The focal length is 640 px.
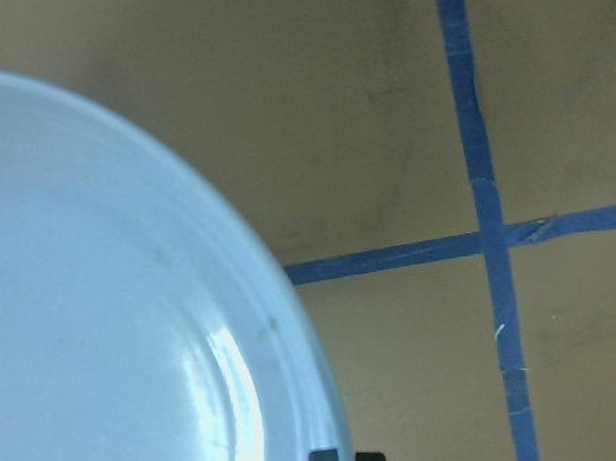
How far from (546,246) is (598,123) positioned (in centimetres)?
5.2

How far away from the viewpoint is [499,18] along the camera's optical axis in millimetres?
245

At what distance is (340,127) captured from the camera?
0.267 m

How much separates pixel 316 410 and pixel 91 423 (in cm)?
6.7

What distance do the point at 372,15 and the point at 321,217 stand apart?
0.084 m

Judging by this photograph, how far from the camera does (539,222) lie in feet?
0.869

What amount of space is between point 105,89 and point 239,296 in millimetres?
158

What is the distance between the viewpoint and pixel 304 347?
152 millimetres

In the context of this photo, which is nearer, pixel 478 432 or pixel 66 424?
pixel 66 424

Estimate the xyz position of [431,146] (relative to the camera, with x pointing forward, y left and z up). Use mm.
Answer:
(263, -50, 34)

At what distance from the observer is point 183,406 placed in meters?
0.173

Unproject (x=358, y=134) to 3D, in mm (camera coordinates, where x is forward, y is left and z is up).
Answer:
(266, -21, 39)

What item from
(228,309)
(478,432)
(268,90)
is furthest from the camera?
(478,432)

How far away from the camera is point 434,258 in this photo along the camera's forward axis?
0.907 feet

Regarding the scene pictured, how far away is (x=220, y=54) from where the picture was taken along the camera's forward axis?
26.5 centimetres

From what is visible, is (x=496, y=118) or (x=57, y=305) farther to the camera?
(x=496, y=118)

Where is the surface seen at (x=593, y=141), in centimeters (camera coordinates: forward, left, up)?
(25.2, -11.1, 3.4)

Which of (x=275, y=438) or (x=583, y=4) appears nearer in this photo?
(x=275, y=438)

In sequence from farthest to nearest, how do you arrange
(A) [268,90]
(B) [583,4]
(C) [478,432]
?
(C) [478,432]
(A) [268,90]
(B) [583,4]

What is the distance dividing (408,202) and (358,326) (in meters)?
0.062

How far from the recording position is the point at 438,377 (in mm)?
292

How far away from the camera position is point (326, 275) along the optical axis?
0.941 feet

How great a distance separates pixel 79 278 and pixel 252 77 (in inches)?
5.06
